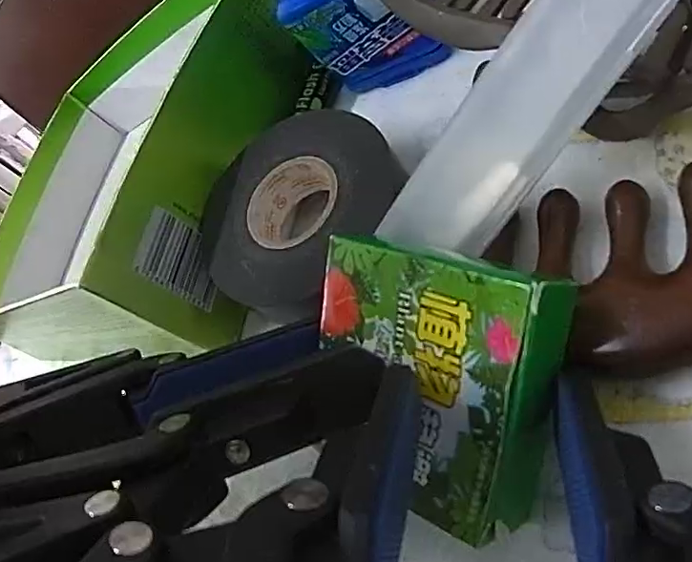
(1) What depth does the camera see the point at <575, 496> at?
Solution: About 0.085 m.
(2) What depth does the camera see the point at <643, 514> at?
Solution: About 0.070 m.
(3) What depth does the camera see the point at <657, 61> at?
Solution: About 0.115 m.
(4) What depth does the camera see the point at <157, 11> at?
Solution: About 0.338 m.
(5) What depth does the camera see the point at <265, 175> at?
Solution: About 0.208 m.
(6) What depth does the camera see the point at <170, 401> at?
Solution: About 0.143 m.
